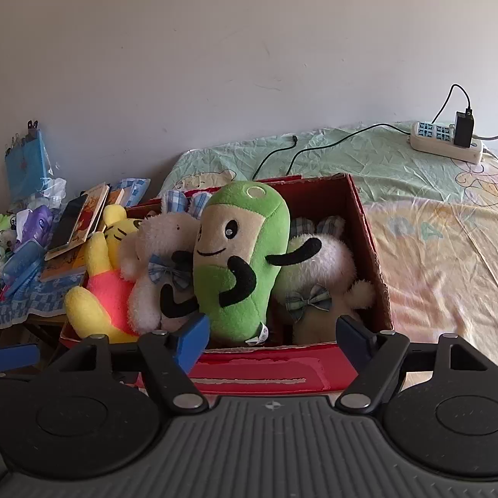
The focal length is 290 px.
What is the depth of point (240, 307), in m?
0.193
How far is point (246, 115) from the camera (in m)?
0.629
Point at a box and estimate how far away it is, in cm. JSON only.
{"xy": [262, 371], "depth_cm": 20.5}
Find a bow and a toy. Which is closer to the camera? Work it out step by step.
Bow: pixel (319, 298), depth ~ 22.4 cm
Toy: pixel (238, 260), depth ~ 18.5 cm
Comparison: 18.5 < 22.4
Closer: toy
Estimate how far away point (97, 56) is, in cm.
47.7
